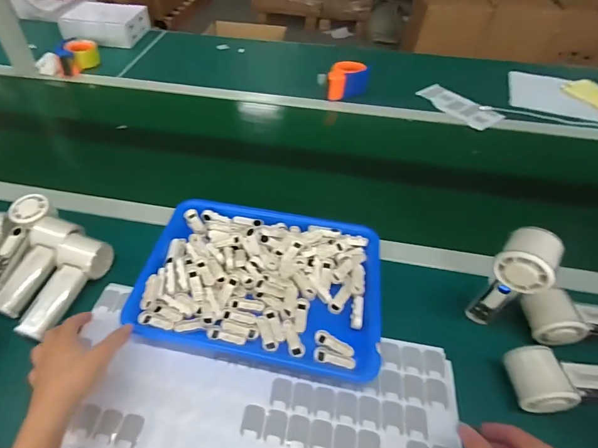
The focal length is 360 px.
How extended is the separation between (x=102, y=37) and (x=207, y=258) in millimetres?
854

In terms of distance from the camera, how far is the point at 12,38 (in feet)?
2.767

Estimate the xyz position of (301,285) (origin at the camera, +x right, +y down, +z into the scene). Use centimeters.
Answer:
(0.2, 8.8, 51.9)

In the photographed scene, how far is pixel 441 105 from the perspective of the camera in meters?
0.919

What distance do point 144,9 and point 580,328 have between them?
132.4cm

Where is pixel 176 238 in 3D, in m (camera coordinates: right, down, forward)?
(-0.195, 0.023, 0.550)

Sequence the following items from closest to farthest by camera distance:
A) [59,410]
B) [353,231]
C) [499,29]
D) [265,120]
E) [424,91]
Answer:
[59,410]
[353,231]
[424,91]
[265,120]
[499,29]

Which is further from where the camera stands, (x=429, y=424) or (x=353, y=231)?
(x=353, y=231)

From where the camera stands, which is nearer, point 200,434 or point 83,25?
point 200,434

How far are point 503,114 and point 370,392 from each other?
76.0 cm

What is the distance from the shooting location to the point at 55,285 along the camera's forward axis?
46.6 cm

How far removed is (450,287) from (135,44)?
1094 mm

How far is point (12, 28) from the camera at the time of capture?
0.831m

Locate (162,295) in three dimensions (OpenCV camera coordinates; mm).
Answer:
(-190, 100, 480)

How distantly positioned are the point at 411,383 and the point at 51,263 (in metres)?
0.512

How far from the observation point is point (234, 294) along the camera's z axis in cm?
50.4

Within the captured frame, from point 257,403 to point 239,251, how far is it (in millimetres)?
217

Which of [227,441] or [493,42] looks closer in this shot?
[227,441]

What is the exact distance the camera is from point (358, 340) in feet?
1.564

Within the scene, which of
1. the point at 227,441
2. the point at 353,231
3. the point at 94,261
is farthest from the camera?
the point at 353,231

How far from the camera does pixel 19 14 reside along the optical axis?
4.205 ft

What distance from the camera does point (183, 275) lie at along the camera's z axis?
1.652 feet

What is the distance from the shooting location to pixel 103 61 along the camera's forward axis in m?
1.008
